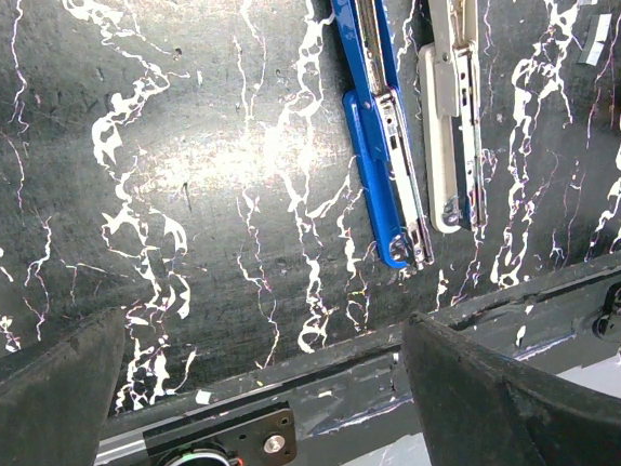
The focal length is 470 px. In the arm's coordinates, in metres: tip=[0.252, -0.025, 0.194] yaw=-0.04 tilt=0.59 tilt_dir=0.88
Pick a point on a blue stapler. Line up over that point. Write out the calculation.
Blue stapler: pixel (373, 110)
Where the gripper would land: (158, 186)
Offset right in the image ≈ 0.138 m
Offset up in the image ≈ 0.046 m
Image right, in the arm's axes = (cos(yaw), sin(yaw)) = (cos(-0.04), sin(-0.04)) = (0.999, -0.040)
Image up, in the arm's axes = (-sin(yaw), cos(yaw)) = (0.040, 0.999)
Move = offset right * image right + offset up * image up = 0.138 * (0.999, -0.040) + 0.046 * (0.040, 0.999) = (0.140, 0.040) m
Goal = tip + move = (0.252, -0.025) + (0.140, 0.040) = (0.392, 0.015) m
Length of the move = sqrt(0.140^2 + 0.040^2) = 0.146 m
Lined up already (within 0.02 m)? 0.146 >= 0.02, so no
